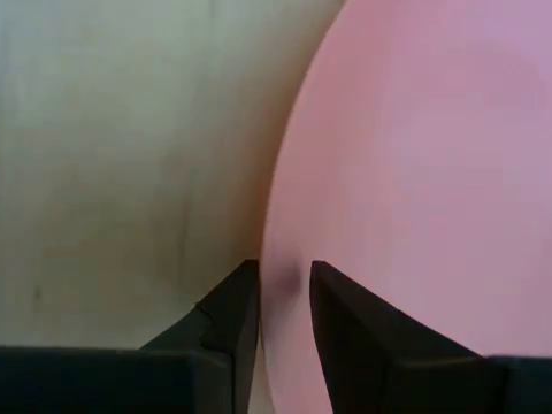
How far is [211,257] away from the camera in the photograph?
10.7cm

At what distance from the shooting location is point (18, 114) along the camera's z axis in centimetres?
7.8

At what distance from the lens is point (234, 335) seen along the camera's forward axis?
63 mm

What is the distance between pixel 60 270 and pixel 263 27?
0.282 ft

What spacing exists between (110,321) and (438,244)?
115mm

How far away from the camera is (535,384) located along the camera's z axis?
36mm

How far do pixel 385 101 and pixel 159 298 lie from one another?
9.3 centimetres

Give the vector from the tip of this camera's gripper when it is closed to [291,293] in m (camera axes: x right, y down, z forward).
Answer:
(0.003, 0.006, 0.005)

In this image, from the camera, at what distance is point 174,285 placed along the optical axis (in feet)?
0.335

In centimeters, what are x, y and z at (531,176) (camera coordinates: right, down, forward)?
(10.4, -1.2, 15.8)

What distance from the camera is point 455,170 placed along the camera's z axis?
5.56 inches

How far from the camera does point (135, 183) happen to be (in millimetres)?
93

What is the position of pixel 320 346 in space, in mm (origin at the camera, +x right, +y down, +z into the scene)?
(10, 33, 89)

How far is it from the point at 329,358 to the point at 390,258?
6.0 cm

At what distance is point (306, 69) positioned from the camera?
0.382ft

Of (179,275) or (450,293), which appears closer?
(179,275)

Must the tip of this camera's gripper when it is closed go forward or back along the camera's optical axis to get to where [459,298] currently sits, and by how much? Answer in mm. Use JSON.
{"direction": "forward", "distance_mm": 38}

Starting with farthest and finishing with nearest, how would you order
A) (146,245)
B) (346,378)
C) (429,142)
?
(429,142)
(146,245)
(346,378)

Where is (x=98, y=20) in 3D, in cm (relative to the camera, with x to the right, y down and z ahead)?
(-4.2, -4.4, 8.5)

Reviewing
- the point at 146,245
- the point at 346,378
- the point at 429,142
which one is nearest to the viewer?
the point at 346,378

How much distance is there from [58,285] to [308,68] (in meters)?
0.094

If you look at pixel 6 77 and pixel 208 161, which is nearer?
pixel 6 77

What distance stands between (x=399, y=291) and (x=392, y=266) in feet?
0.033

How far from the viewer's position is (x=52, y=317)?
8.7 cm

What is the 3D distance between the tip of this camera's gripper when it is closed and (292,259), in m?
0.006

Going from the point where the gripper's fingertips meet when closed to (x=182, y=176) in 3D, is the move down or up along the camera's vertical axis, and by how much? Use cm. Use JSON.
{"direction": "up", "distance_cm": 2.8}

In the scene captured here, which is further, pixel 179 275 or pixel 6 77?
pixel 179 275
